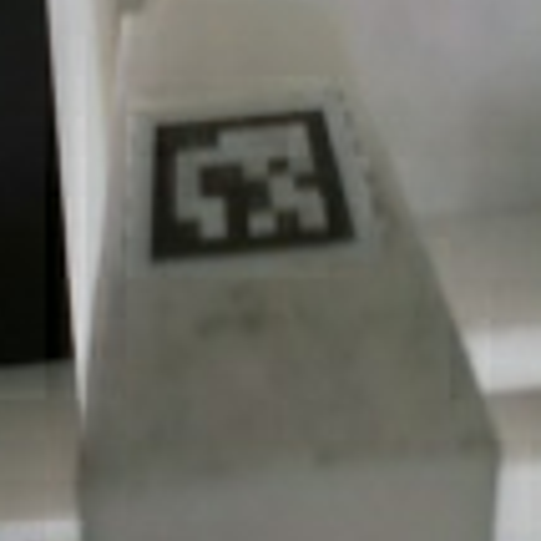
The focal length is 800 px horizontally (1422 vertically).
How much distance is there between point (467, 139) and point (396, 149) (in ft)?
0.043

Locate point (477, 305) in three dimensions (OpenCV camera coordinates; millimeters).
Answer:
(36, 3, 143)

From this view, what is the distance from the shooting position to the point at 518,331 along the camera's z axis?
0.457 ft

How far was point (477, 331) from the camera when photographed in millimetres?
139

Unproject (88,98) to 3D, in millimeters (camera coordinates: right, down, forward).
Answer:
(-25, -13, 108)

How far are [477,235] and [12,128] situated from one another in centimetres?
8.8

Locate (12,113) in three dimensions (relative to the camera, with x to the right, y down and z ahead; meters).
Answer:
(-0.048, -0.016, 0.144)

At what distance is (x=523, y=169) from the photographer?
6.07 inches

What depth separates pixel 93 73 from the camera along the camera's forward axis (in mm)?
108

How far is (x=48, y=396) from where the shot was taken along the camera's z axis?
15.1cm

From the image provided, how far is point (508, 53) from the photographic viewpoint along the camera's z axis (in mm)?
148

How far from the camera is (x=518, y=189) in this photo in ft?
0.509

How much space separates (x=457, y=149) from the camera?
0.152 m

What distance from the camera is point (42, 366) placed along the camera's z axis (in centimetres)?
15.6
